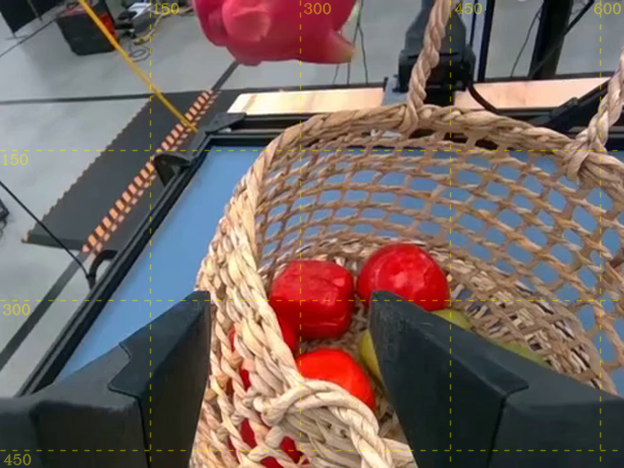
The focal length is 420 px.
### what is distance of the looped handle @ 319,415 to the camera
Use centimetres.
17.2 centimetres

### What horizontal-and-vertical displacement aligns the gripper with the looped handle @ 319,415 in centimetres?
1.8 centimetres to the right, 7.2 centimetres down

